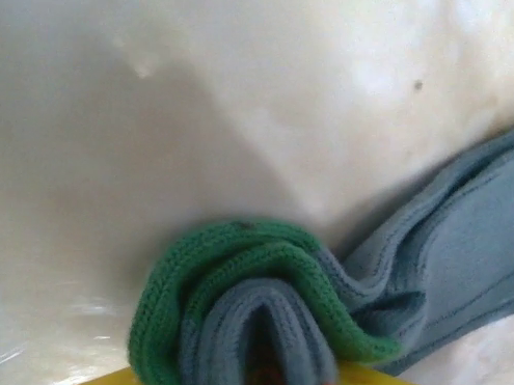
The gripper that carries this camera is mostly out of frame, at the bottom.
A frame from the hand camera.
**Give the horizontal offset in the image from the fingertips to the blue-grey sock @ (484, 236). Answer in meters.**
0.064 meters right.

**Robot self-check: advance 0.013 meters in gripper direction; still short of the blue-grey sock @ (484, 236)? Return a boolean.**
True

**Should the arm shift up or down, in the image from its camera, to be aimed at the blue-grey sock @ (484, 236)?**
Up.

